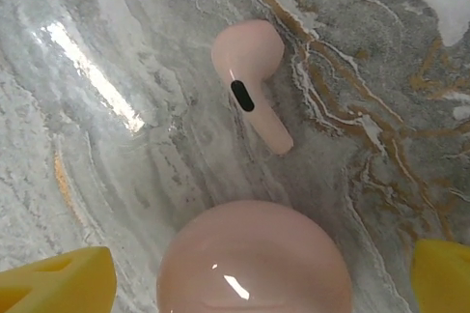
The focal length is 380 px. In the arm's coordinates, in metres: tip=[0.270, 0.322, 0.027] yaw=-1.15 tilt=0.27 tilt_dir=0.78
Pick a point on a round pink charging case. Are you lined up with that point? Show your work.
Round pink charging case: pixel (254, 276)
Going straight down, the gripper lands at: (262, 259)
Error right in the picture ~ -0.001 m
Error up in the picture ~ 0.003 m
Picture right, in the arm's axes = (cos(yaw), sin(yaw)) = (cos(-1.15), sin(-1.15)) = (0.408, -0.913)
Picture up, in the arm's axes = (-sin(yaw), cos(yaw)) = (0.913, 0.408)
Move = error right * picture right + error up * picture up = -0.001 * (0.408, -0.913) + 0.003 * (0.913, 0.408) = (0.002, 0.002) m
Goal = tip + move = (0.270, 0.322) + (0.002, 0.002) = (0.272, 0.324) m
Length of the move = sqrt(0.002**2 + 0.002**2) = 0.003 m
Lined up (within 0.02 m)? 0.003 < 0.02, so yes
